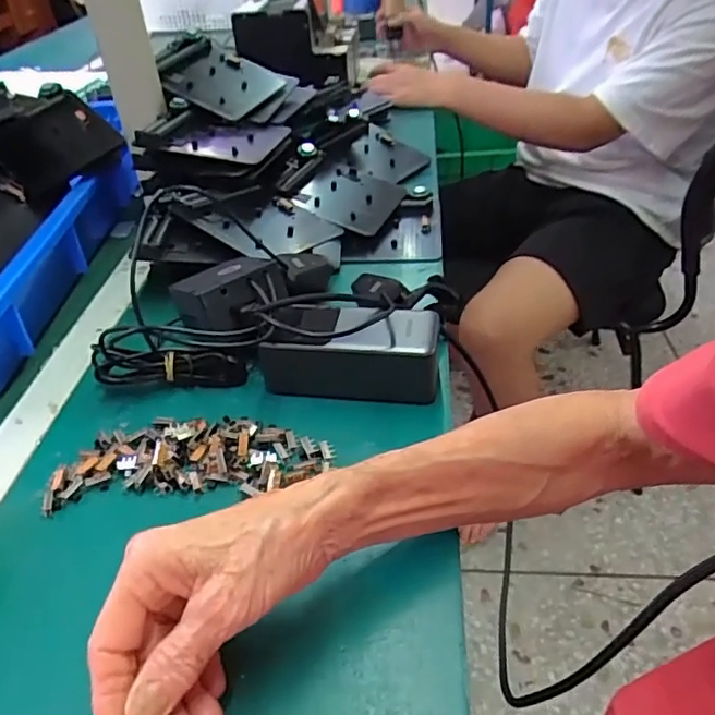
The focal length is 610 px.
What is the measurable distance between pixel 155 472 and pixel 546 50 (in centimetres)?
105.1

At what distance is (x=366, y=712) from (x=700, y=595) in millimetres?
1063

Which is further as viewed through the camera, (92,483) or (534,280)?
(534,280)

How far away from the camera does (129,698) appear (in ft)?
0.829

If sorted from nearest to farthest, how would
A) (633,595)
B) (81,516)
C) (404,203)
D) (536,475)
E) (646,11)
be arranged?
1. (536,475)
2. (81,516)
3. (404,203)
4. (646,11)
5. (633,595)

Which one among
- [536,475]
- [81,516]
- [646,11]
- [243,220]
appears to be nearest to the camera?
[536,475]

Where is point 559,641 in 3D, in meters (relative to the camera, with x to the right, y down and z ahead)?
(0.351, 0.493, 1.064)

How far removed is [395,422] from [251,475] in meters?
0.111

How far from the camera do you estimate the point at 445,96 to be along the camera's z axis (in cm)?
101.0

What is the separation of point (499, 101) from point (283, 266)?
0.680 meters

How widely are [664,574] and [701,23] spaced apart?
36.54 inches

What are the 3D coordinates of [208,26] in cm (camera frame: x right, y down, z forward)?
(-48.2, -107.3, 198.9)

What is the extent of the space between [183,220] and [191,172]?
61 millimetres

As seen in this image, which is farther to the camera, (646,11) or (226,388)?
(646,11)

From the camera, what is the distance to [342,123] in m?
0.826

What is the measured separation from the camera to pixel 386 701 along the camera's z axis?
0.292 meters

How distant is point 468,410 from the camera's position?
157.6 centimetres

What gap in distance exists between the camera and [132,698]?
0.253 metres

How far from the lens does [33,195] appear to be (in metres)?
0.628

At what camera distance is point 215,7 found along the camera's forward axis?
1.852 meters

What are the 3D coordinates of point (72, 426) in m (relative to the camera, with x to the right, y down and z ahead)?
(-0.213, 0.052, 0.458)

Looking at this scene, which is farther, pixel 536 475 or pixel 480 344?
pixel 480 344

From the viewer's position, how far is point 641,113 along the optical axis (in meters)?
0.919
